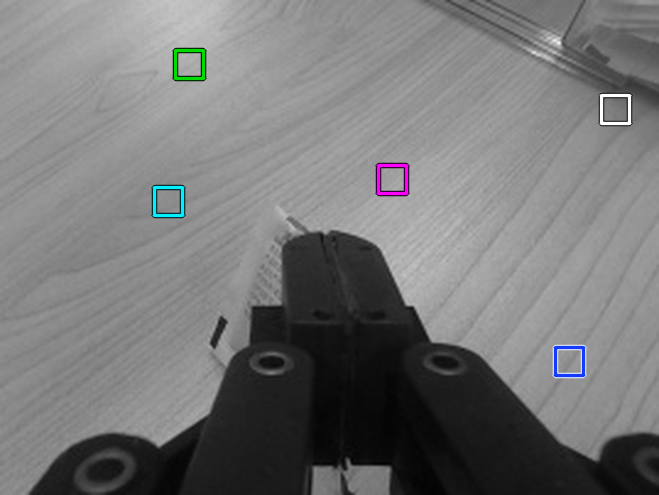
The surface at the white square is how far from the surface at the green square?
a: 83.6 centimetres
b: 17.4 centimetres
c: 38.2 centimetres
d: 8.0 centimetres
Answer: b: 17.4 centimetres
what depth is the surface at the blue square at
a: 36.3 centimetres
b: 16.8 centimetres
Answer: b: 16.8 centimetres
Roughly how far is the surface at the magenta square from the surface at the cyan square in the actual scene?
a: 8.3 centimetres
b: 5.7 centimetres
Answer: a: 8.3 centimetres
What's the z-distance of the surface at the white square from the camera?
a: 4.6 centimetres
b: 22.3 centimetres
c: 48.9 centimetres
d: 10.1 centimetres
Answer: b: 22.3 centimetres
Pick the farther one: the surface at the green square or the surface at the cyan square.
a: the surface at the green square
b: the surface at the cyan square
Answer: a: the surface at the green square
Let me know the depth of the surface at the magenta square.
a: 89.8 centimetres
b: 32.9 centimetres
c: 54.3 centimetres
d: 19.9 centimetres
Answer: d: 19.9 centimetres
